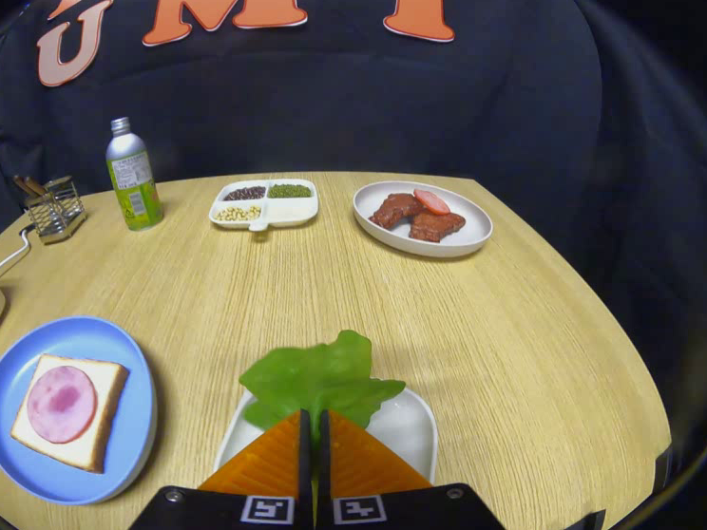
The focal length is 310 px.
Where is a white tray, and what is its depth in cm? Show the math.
Location: (284, 210)
Edges: (211, 207), (318, 202)
Apparent size = √((318 − 211)² + (207 − 202)²) = 107 px
True size ≈ 16.5 cm
Distance from the camera = focal length × true size / apparent size = 310 × 16.5 / 107 = 47.8 cm
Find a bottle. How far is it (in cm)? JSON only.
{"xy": [128, 162], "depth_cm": 34.6}
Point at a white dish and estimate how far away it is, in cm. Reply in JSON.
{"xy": [449, 248], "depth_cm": 35.0}
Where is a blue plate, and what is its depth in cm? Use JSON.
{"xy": [82, 335], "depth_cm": 23.3}
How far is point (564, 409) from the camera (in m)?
0.189
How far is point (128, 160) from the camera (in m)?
0.344
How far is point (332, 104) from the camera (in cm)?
55.5
